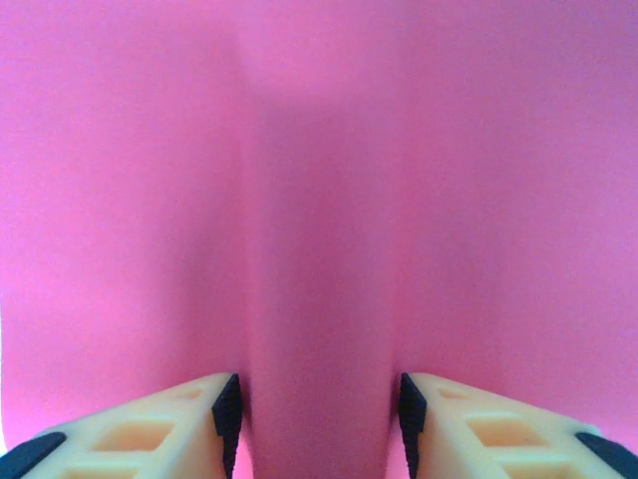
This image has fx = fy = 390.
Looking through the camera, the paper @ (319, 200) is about 7.8 cm away.
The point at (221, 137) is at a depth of 8.2 cm.
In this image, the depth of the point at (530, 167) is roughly 8.6 cm.
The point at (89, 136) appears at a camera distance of 8.3 cm.
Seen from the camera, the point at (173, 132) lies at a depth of 8.3 cm.
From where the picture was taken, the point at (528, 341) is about 9.2 cm away.
